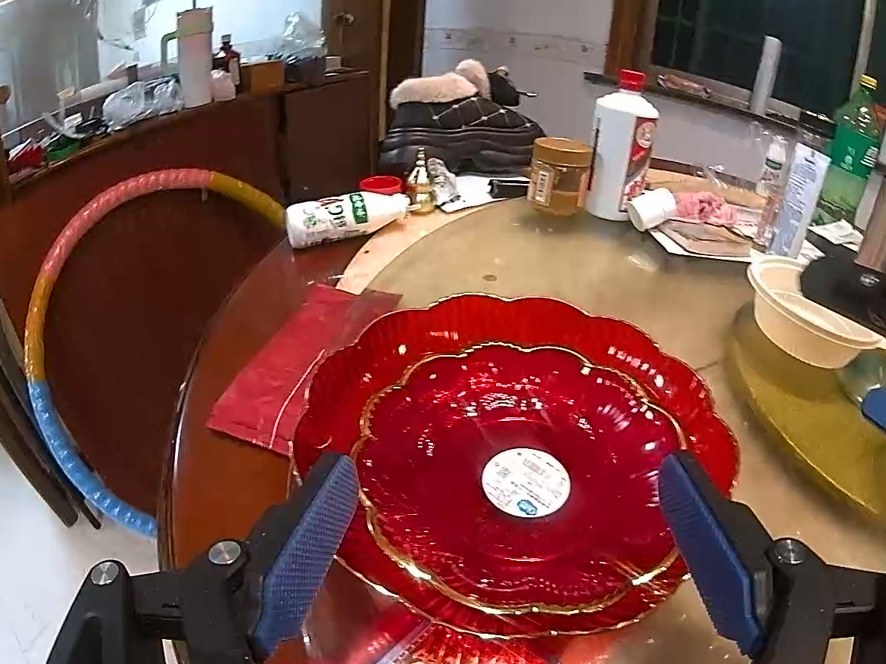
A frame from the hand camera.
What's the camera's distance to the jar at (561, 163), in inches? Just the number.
20

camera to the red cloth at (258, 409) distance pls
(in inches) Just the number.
11

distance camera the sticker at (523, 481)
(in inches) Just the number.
9

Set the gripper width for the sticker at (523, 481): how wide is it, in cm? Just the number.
4

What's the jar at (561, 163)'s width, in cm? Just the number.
7

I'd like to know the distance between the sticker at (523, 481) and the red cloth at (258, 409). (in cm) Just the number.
19

